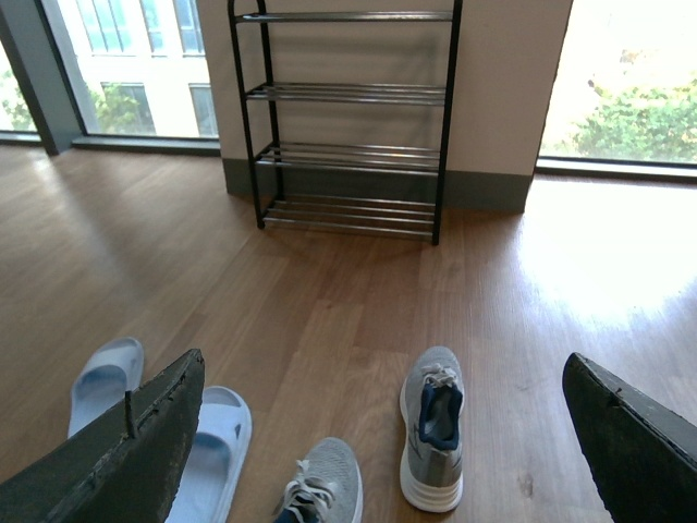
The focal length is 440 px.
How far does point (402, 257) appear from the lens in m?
1.085

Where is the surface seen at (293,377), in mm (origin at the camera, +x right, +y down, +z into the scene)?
(-97, 195, 762)

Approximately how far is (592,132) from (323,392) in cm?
138.9

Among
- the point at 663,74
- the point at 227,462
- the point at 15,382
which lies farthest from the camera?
the point at 663,74

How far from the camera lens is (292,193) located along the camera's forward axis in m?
1.408

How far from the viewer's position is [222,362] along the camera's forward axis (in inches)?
31.24

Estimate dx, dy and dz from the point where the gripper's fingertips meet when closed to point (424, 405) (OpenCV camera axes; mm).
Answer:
(85, 148, 431)

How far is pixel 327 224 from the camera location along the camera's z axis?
1.198 metres

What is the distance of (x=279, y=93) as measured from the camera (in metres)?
1.159

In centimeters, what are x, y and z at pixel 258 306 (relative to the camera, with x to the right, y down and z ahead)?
(-19.2, 8.5, 92.7)

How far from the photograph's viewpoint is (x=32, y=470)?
0.202 ft

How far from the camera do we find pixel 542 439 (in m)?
0.656

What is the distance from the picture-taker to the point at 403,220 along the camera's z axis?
1.205 metres

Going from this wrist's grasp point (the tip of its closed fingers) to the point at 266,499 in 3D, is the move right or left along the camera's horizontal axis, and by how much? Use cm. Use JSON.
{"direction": "left", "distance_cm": 12.0}

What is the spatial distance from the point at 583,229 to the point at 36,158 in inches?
78.16

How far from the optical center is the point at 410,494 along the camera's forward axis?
57.0 centimetres

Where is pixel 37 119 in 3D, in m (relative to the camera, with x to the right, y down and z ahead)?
(-1.236, -0.586, 1.705)

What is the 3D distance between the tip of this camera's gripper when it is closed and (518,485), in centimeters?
61.8

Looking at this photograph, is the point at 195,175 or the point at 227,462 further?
the point at 195,175

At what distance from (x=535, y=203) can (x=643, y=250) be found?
0.331 m

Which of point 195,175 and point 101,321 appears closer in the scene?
point 101,321

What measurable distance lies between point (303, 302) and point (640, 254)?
0.852 metres

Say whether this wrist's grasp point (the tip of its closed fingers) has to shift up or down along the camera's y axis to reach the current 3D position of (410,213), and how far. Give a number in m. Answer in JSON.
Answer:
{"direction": "up", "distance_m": 0.180}

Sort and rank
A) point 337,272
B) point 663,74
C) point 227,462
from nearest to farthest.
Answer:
1. point 227,462
2. point 337,272
3. point 663,74

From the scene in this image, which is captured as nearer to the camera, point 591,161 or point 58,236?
point 58,236

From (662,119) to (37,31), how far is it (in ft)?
7.454

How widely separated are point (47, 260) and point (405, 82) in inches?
40.01
